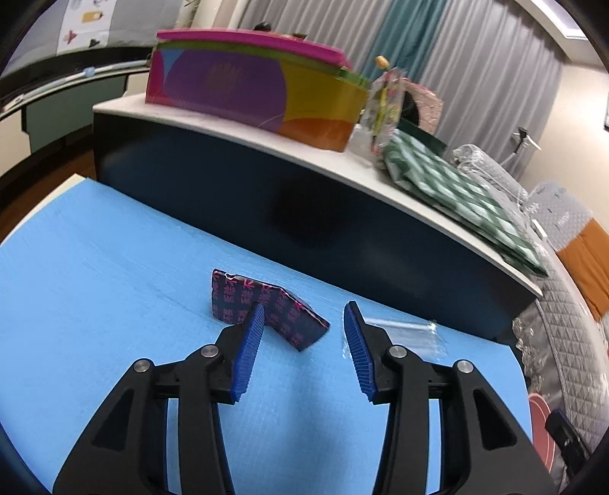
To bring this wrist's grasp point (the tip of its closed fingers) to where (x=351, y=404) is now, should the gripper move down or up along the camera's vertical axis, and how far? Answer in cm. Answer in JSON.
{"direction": "down", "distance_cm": 7.6}

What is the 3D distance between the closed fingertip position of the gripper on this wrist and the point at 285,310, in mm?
18

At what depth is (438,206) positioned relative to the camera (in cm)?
17.4

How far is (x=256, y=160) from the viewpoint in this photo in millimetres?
164

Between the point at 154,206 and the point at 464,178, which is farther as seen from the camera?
the point at 464,178

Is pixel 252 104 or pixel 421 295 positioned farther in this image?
pixel 421 295

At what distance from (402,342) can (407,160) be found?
0.168 m

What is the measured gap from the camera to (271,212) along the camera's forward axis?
187 millimetres

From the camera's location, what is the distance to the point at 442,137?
62.16 inches

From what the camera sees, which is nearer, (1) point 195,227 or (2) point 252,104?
(2) point 252,104

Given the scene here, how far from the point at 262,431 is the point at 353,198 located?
0.169 m

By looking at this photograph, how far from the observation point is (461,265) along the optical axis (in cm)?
17.5

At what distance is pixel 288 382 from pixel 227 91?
0.237 meters

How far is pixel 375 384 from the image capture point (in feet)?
0.216

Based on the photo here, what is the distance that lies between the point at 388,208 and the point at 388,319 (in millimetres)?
105

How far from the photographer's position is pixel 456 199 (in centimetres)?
21.8

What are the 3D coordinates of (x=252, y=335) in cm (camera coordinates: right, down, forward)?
(-2.3, 3.8, 9.6)

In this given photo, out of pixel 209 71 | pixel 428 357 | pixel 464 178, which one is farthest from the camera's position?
pixel 464 178

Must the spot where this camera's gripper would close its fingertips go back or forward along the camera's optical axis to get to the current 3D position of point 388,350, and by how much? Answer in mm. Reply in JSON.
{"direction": "back", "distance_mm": 55}

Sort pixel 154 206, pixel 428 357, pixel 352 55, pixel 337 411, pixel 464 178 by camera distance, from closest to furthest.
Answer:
pixel 337 411
pixel 428 357
pixel 154 206
pixel 464 178
pixel 352 55

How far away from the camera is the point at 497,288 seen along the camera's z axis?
17.9 cm

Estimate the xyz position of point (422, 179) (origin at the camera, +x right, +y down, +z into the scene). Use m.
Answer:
(0.104, -0.061, 0.183)

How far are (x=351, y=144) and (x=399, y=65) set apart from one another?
1.877 metres

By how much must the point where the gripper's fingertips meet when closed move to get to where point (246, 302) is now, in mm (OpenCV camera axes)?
(-37, 0, 12)

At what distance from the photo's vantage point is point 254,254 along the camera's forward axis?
0.212 m

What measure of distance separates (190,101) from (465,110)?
214.3 cm

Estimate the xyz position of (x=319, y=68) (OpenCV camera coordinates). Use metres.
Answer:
(0.011, -0.139, 0.142)
